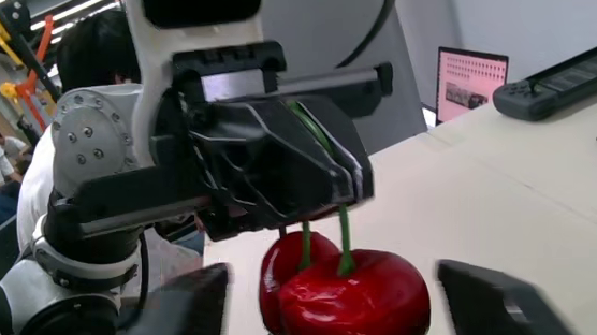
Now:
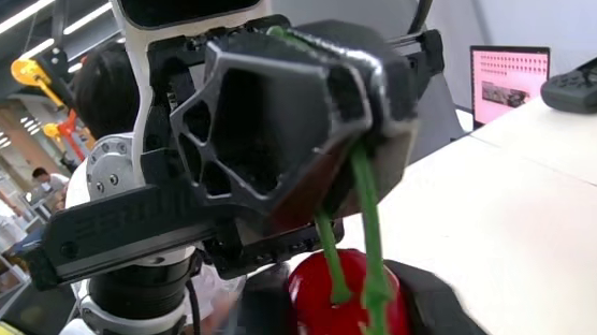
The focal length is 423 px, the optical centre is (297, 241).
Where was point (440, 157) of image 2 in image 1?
[398, 150]
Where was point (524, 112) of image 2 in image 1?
[477, 115]
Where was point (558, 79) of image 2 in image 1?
[509, 87]
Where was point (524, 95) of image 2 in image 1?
[482, 98]
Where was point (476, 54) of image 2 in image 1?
[443, 55]
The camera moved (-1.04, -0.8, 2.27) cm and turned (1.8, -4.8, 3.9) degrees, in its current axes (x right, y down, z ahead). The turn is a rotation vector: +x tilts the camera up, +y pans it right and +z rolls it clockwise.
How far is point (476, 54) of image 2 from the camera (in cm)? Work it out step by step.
In image 1: (443, 55)
Lens distortion: small
With the camera's turn undone = (443, 55) rotated by (-1.8, 4.8, -3.9) degrees = (469, 54)
Parallax in x = 469 - 476 = -7 px, too small to triangulate
Depth by eye ≈ 95.6 cm
